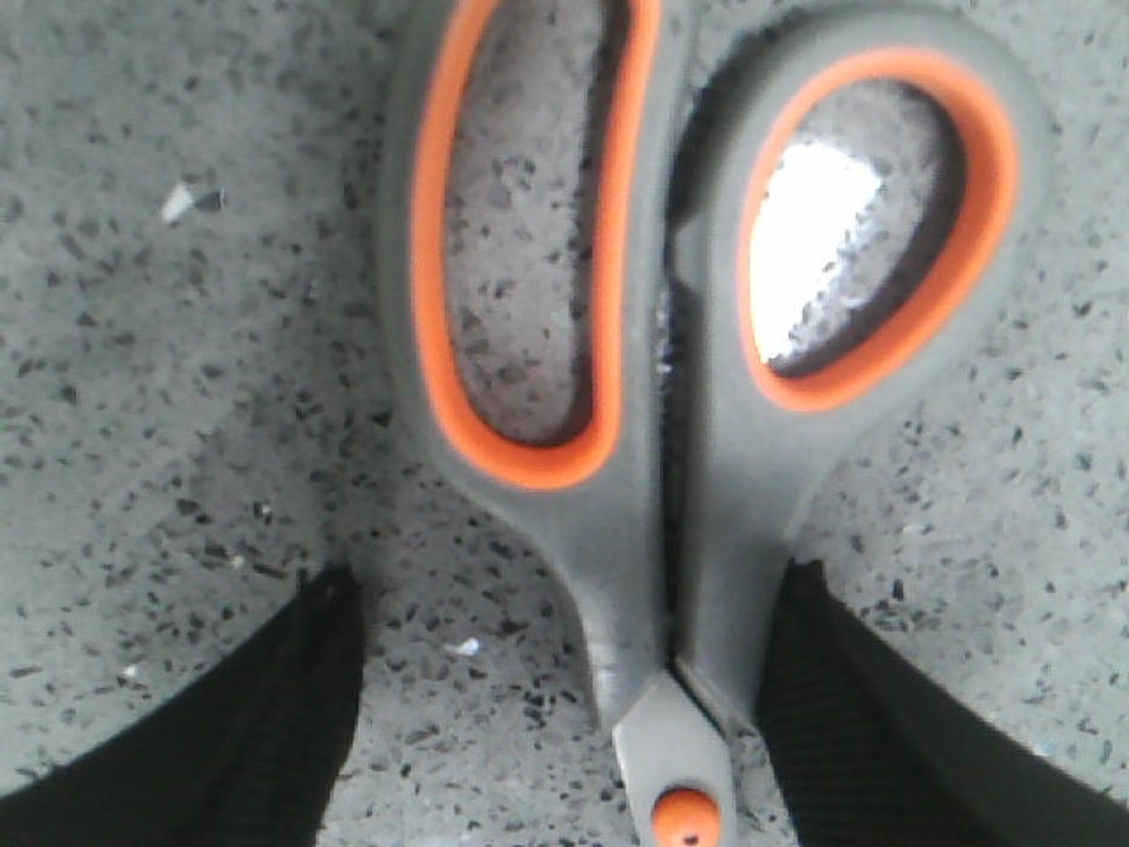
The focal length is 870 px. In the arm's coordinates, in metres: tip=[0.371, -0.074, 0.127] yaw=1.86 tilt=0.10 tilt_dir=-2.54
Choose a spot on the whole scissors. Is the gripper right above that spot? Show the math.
Whole scissors: pixel (766, 433)
Where the gripper would land: (562, 633)
Offset right in the picture ≈ 0.024 m
Offset up in the picture ≈ 0.029 m
Picture right, in the arm's axes = (cos(yaw), sin(yaw)) = (cos(1.86), sin(1.86)) = (-0.285, 0.958)
Picture up, in the arm's axes = (-sin(yaw), cos(yaw)) = (-0.958, -0.285)
Move = offset right × picture right + offset up × picture up = 0.024 × (-0.285, 0.958) + 0.029 × (-0.958, -0.285) = (-0.035, 0.015) m
New position = tip + move = (0.371, -0.074) + (-0.035, 0.015) = (0.336, -0.059) m
Length of the move = √((-0.035)² + 0.015²) = 0.038 m
Lined up (within 0.02 m)? 0.038 ≥ 0.02, so no
